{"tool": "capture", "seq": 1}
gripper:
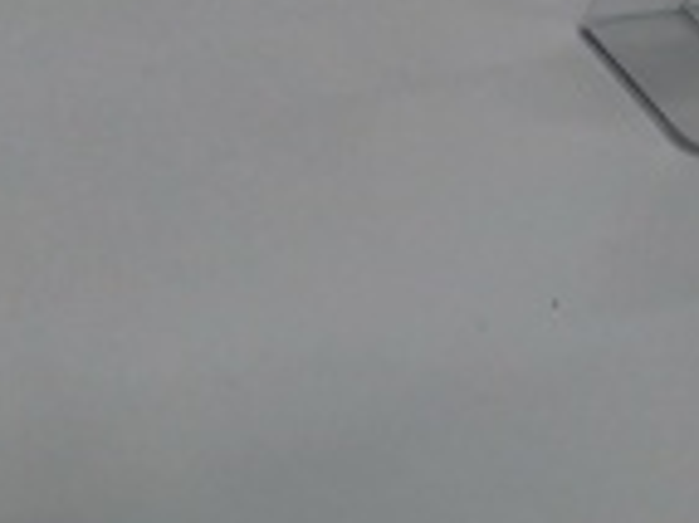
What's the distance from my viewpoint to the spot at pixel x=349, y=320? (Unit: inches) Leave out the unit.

9.2

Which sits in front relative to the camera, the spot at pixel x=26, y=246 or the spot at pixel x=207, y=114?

spot at pixel x=26, y=246

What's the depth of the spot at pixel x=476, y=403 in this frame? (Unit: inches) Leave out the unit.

9.1

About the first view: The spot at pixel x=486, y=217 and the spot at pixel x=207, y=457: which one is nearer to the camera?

spot at pixel x=207, y=457

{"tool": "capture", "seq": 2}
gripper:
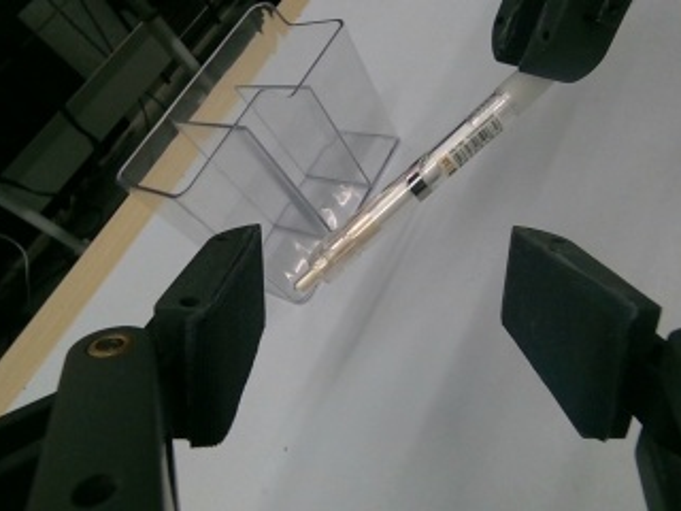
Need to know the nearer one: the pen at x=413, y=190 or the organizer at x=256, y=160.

pen

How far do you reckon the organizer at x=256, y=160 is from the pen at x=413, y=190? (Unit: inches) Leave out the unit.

3.5

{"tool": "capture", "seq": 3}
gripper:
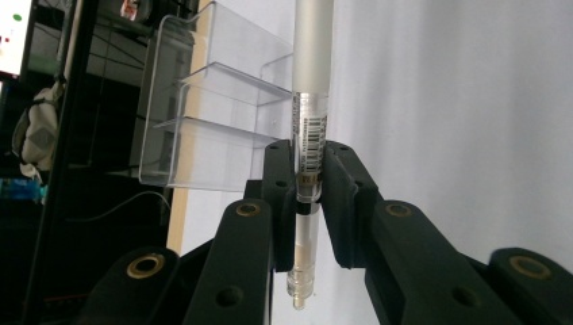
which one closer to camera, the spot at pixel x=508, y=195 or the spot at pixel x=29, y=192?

spot at pixel x=508, y=195

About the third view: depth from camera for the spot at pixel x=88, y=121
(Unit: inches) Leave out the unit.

53.9

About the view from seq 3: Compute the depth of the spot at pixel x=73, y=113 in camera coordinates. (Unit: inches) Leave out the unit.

34.9

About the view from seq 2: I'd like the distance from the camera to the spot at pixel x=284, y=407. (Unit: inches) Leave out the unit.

9.2

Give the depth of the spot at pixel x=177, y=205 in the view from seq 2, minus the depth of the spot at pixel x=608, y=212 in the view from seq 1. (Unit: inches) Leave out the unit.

-3.3

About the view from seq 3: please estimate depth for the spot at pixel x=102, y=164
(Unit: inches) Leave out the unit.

54.8

